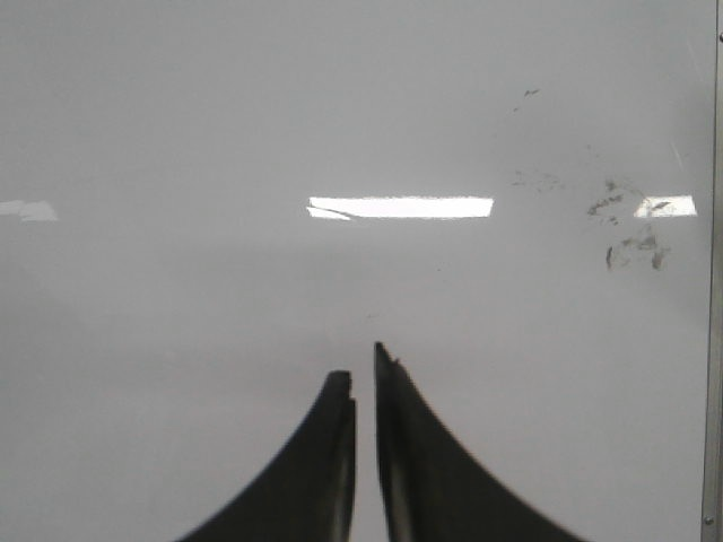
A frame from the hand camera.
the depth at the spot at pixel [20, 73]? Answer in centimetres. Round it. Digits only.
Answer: 37
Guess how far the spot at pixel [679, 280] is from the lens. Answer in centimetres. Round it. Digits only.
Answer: 37
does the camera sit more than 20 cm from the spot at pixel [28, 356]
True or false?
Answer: True
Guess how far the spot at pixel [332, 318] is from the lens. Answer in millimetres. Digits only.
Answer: 368
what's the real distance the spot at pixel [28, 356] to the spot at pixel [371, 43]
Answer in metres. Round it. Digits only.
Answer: 0.31
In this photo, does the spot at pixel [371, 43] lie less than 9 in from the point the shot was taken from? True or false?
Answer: False
